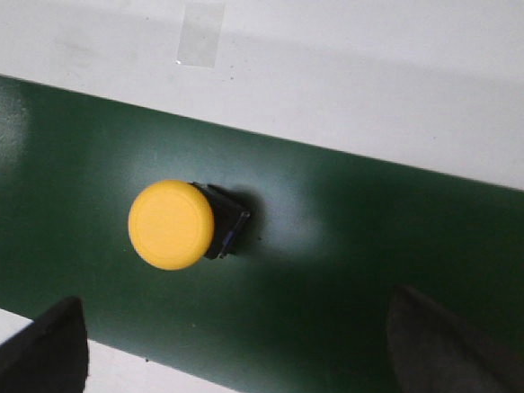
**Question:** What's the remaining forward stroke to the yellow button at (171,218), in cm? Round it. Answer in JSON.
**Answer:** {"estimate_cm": 7}

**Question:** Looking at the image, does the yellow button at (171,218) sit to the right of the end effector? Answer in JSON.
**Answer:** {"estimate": false}

